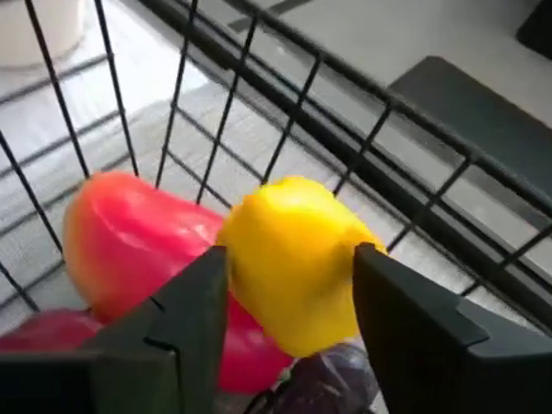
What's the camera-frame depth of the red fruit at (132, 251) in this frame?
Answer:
146 mm.
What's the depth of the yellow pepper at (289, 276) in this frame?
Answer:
108 mm.
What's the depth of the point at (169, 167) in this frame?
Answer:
244 mm.
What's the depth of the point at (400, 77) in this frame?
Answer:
1728 mm.
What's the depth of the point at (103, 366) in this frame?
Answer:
37 mm.
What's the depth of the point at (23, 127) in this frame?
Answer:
238 mm.
